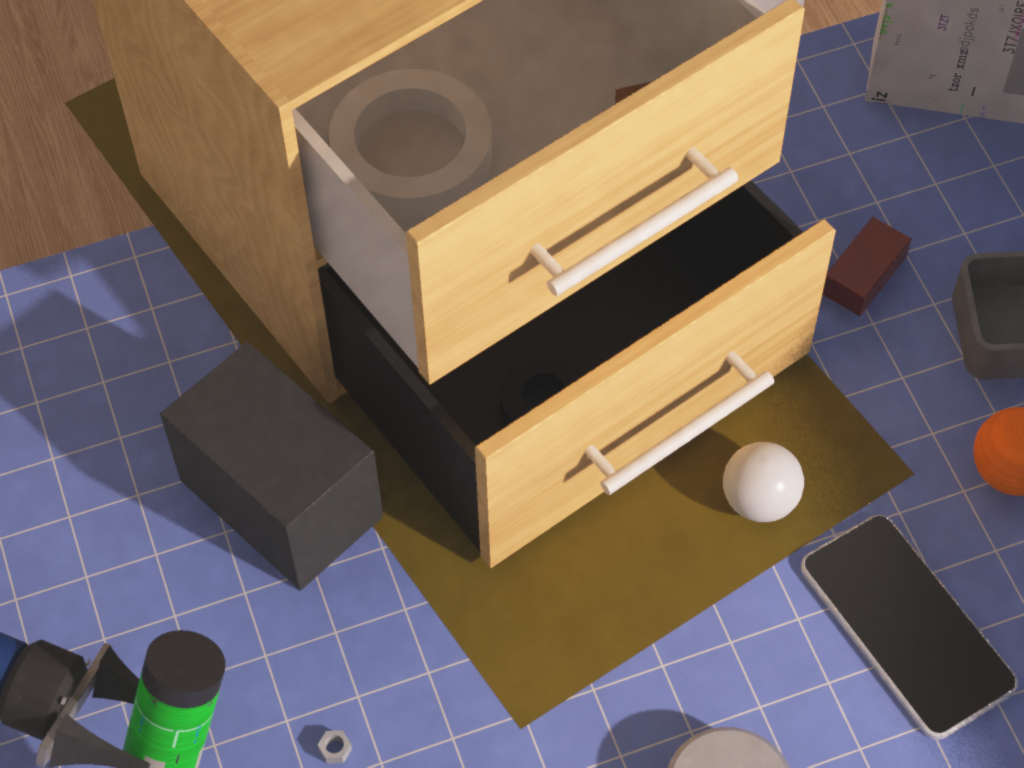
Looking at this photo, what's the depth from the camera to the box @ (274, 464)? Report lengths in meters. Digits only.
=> 1.39
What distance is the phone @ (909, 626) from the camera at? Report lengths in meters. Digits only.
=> 1.43
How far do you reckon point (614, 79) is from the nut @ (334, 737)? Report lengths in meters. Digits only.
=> 0.49
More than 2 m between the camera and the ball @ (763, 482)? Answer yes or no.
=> No
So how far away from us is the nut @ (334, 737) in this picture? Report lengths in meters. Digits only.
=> 1.39
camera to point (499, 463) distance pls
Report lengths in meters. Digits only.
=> 1.33
